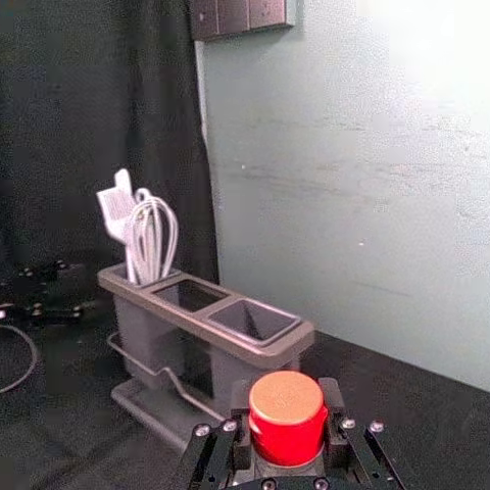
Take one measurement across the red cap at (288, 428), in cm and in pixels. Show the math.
Actual size ≈ 2.7 cm
Edges: (288, 371), (288, 466)
Size in the image = 466 - 371 = 95 px
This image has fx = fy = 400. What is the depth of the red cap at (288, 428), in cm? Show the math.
Depth = focal length × actual size / size in the image = 400 × 2.7 / 95 = 11.4 cm
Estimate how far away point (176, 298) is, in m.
0.392
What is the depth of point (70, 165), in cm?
88.4
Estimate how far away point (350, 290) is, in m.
0.901
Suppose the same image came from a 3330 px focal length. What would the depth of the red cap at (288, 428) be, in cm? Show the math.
Depth = focal length × actual size / size in the image = 3330 × 2.7 / 95 = 94.6 cm
